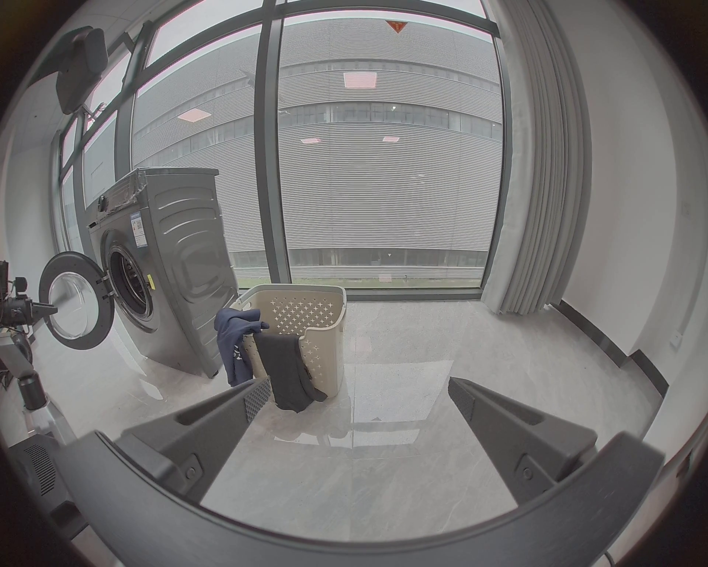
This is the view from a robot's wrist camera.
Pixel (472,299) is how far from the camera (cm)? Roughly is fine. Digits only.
127

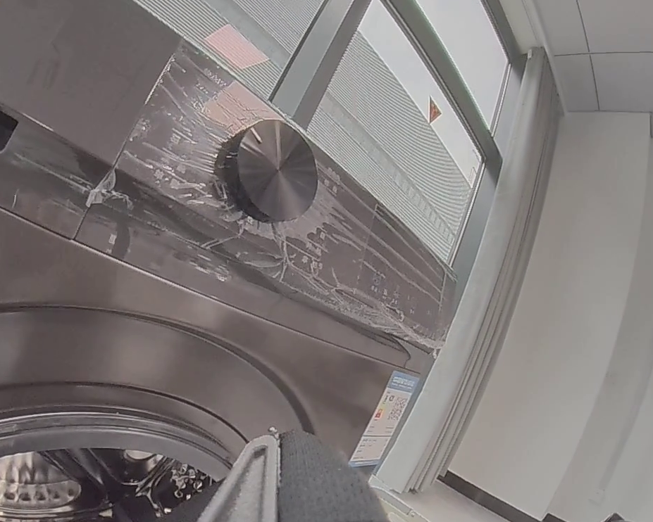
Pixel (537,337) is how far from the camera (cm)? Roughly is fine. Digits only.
213

